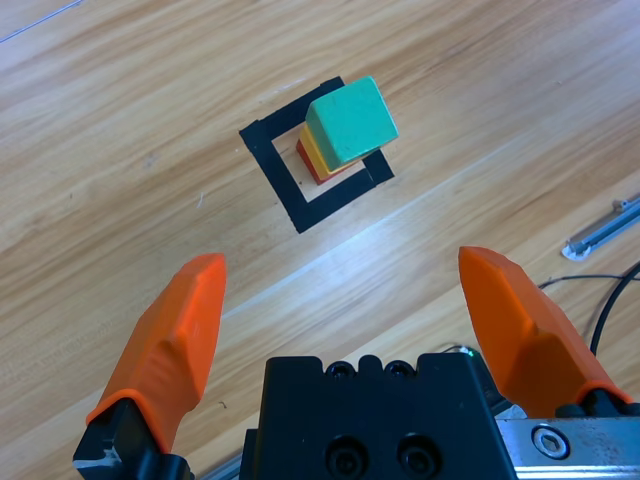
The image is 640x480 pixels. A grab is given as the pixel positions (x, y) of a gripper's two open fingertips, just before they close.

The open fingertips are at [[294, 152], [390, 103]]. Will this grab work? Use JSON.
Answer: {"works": true}

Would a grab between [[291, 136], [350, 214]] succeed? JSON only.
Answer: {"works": false, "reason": "slips"}

